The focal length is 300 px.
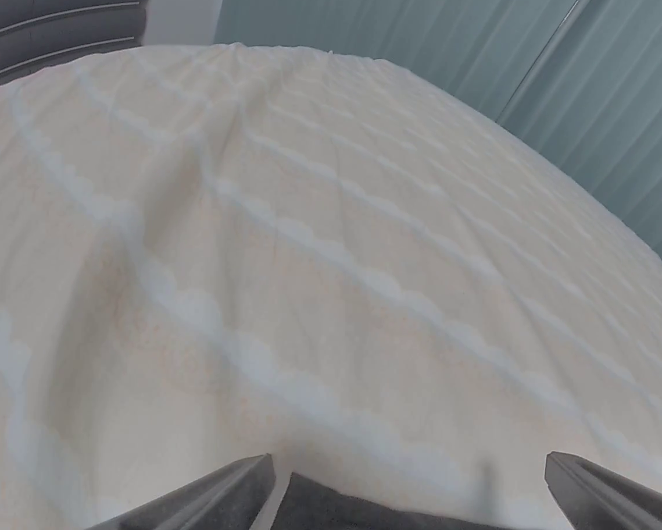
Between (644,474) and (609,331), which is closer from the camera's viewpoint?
(644,474)

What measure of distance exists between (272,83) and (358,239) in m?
0.287

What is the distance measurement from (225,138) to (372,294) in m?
0.167

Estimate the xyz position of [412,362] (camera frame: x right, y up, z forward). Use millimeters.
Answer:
(37, -45, 131)

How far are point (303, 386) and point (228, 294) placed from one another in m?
0.052

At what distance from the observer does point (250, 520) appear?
72mm

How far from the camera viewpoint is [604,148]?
871 millimetres

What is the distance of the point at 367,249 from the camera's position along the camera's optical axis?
18.1 centimetres

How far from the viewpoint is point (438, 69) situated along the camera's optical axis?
1134 millimetres

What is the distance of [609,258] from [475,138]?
33.9 centimetres

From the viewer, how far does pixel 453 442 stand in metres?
0.105

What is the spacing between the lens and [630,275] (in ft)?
1.160

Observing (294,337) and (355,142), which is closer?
(294,337)

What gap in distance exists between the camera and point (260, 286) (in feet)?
0.465

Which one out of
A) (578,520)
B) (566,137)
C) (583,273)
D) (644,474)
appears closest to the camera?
(578,520)

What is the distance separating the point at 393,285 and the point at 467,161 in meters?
0.315

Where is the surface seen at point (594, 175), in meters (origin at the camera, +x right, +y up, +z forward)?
(1.053, 0.422, 0.937)

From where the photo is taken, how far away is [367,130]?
1.119 ft

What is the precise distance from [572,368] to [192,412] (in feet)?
0.729

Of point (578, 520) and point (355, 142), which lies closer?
point (578, 520)

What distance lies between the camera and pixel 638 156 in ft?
2.601

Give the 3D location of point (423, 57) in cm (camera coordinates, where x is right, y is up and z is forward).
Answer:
(34.4, 90.5, 114.7)

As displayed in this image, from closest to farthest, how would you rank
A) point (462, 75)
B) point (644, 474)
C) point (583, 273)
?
point (644, 474) < point (583, 273) < point (462, 75)
